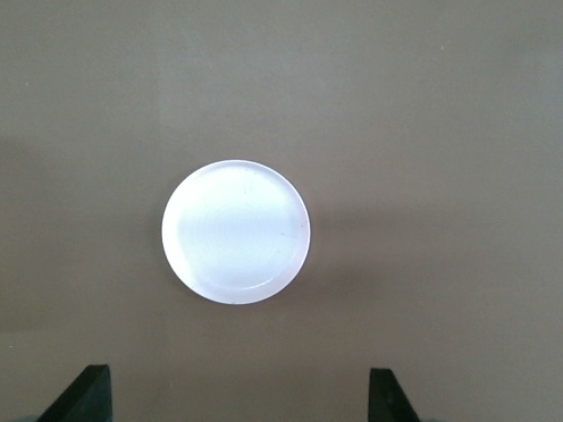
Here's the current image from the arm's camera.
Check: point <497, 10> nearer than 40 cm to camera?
no
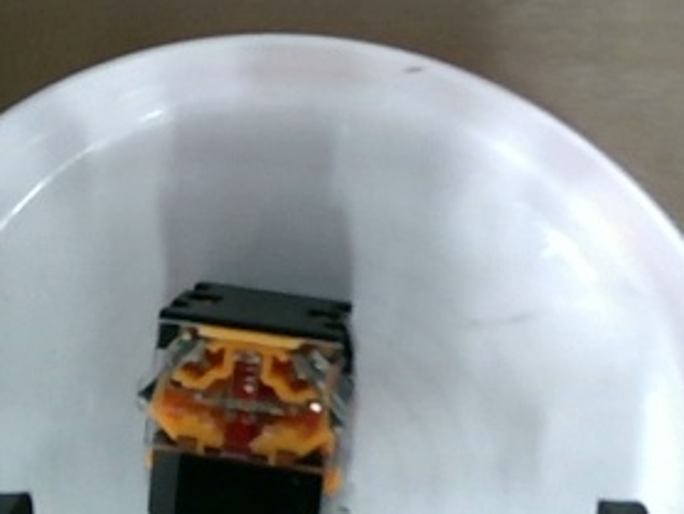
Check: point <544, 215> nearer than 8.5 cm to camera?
no
